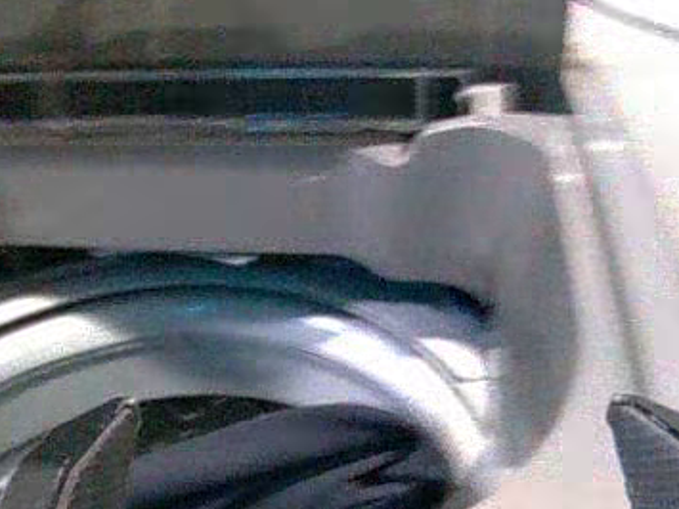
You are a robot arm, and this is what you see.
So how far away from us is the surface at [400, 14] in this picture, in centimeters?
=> Close to 41.5 cm.
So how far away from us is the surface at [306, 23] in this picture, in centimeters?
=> Close to 42.6 cm.
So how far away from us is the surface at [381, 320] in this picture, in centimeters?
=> Close to 49.3 cm.
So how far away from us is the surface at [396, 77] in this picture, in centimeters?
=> Close to 41.4 cm.
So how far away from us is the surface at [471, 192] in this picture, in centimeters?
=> Close to 40.1 cm.
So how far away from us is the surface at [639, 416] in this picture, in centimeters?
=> Close to 10.4 cm.
